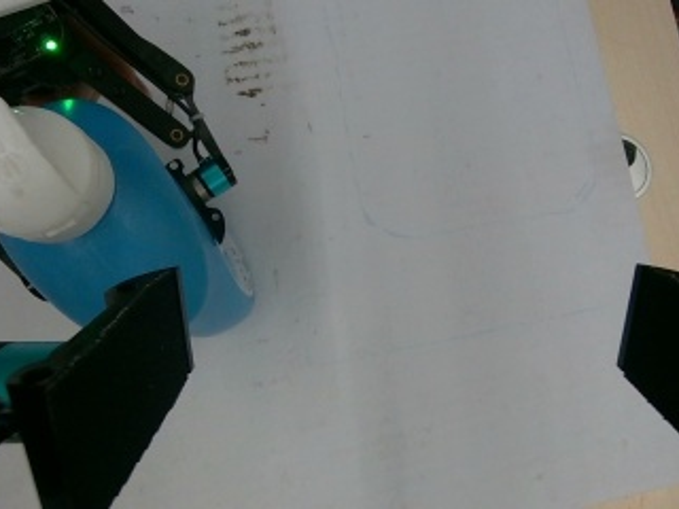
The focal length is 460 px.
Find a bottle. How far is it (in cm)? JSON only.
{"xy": [62, 183], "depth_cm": 11.1}
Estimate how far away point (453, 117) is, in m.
0.334
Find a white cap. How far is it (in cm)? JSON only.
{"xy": [30, 168], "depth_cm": 10.6}
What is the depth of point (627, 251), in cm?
33.7
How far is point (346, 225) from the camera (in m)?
0.315
